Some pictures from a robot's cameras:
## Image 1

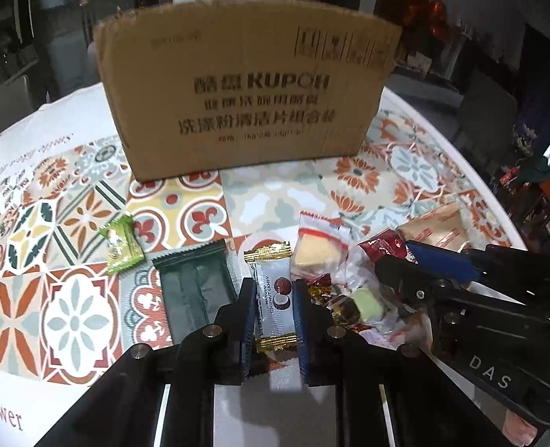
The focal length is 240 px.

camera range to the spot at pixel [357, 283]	157 millimetres.
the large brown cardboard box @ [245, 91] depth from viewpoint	157 millimetres.
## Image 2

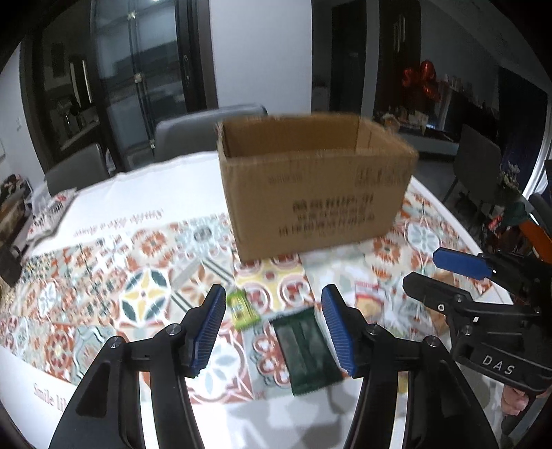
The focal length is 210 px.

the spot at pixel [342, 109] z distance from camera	2649 millimetres.
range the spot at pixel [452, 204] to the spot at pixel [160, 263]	2255 millimetres.
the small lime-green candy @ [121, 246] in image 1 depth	152 millimetres.
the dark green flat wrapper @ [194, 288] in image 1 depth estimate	142 millimetres.
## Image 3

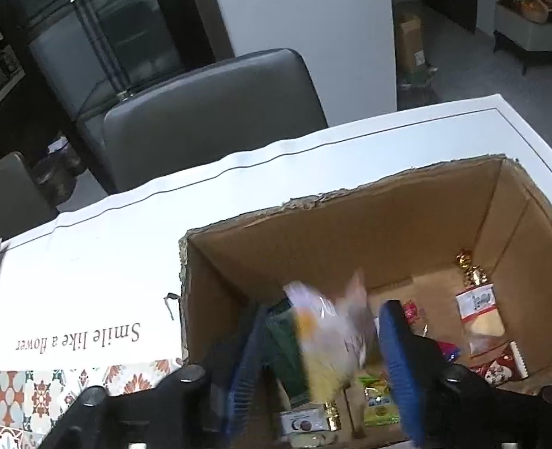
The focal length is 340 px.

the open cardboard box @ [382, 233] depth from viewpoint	242 millimetres.
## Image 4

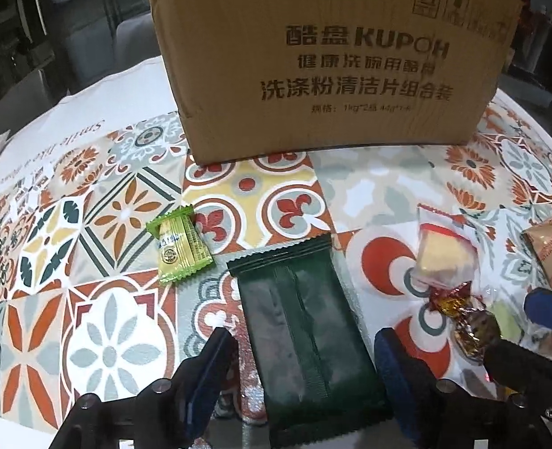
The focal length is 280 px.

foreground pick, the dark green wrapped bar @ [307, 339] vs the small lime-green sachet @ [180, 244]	The dark green wrapped bar.
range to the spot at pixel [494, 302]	110 millimetres.
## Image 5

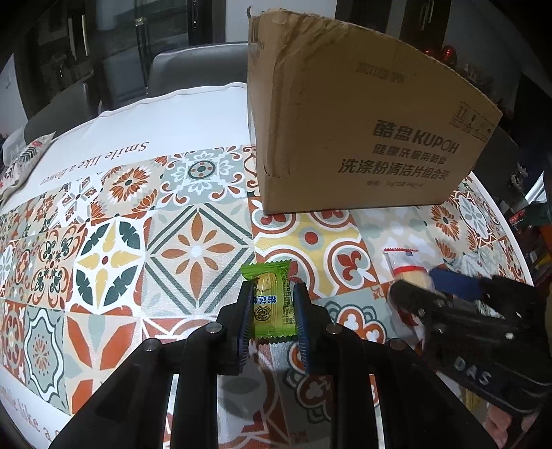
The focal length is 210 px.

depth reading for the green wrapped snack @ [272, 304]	111 millimetres.
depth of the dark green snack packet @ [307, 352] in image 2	191 millimetres.
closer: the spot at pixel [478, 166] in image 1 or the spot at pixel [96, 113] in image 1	The spot at pixel [96, 113] in image 1.
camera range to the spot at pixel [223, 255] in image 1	161 millimetres.
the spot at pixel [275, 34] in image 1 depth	124 millimetres.
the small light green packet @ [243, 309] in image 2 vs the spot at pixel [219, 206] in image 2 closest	The small light green packet @ [243, 309] in image 2.
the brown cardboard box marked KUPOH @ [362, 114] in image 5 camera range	101 millimetres.
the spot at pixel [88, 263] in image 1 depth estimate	151 millimetres.
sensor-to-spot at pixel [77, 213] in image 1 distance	177 millimetres.
